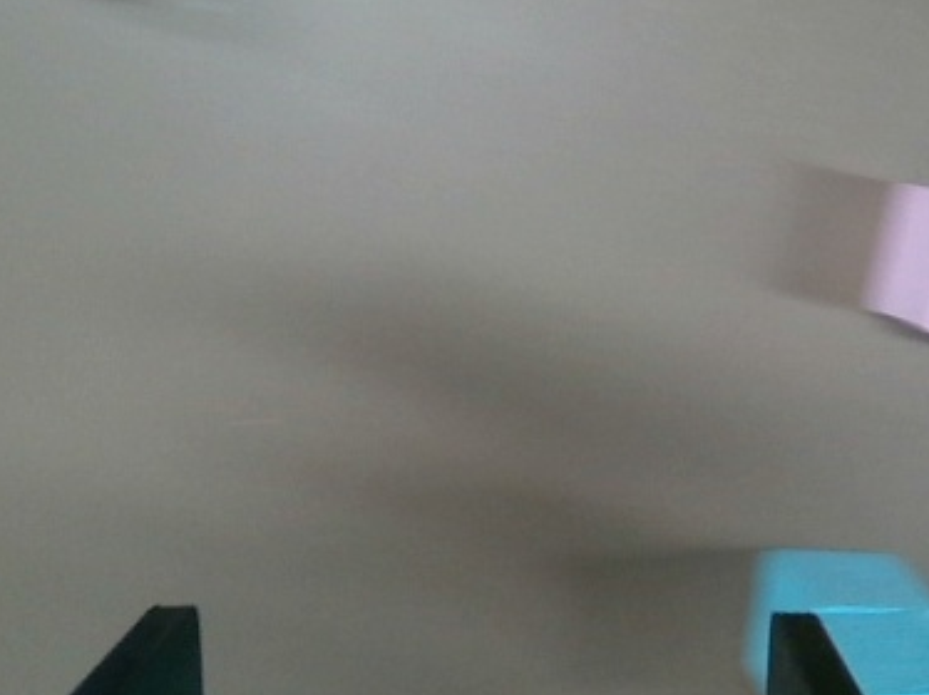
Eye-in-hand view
(1) how much further forward from the gripper tips to the sky-blue block at x=925, y=678
Solution: 7.6 inches
(2) The sky-blue block at x=925, y=678 sideways from the fingers: how far?
Solution: right: 6.1 inches
(3) In the wrist camera image, does the gripper need to move up or down to point straight at the sky-blue block at x=925, y=678?
Solution: down
